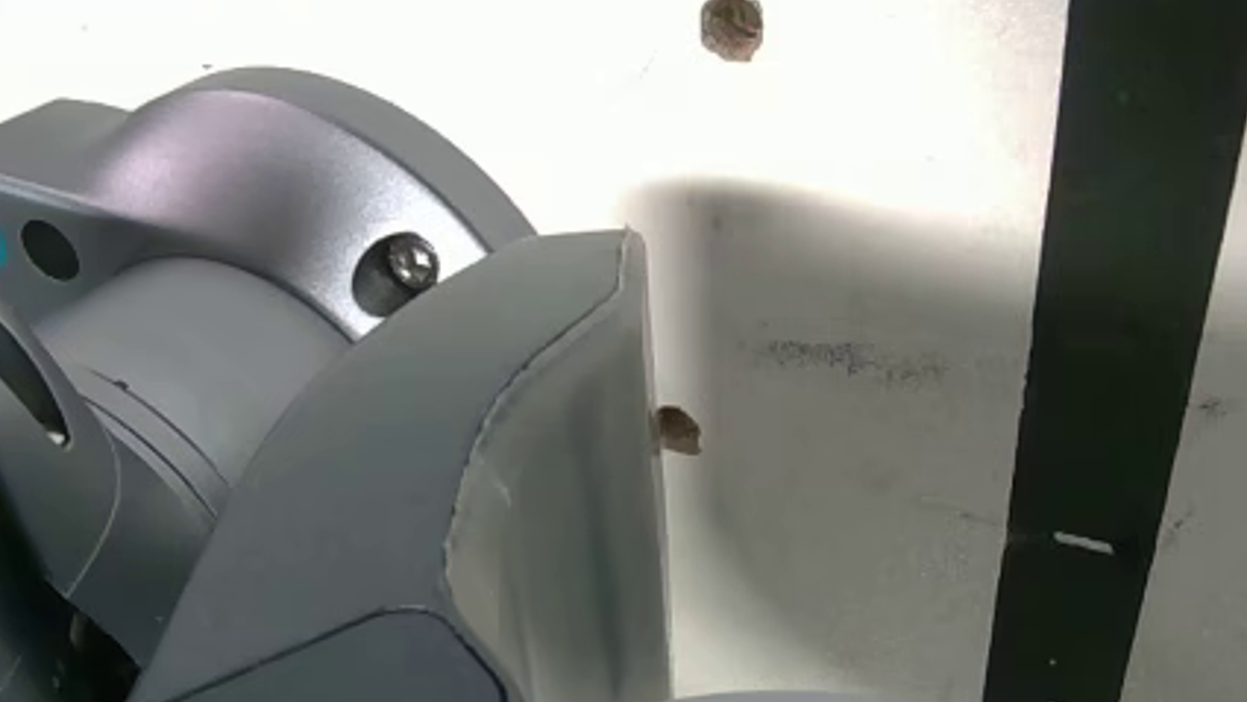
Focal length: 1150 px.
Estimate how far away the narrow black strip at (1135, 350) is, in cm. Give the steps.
True size ≈ 1.9 cm
Endpoints: (1035, 329), (1193, 362)
Apparent size = √((1193 - 1035)² + (362 - 329)²) = 161 px
Depth = focal length · true size / apparent size = 1150 · 1.9 / 161 = 13.6 cm
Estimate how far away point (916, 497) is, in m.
0.171
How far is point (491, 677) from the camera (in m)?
0.070
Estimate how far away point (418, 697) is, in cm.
6.9
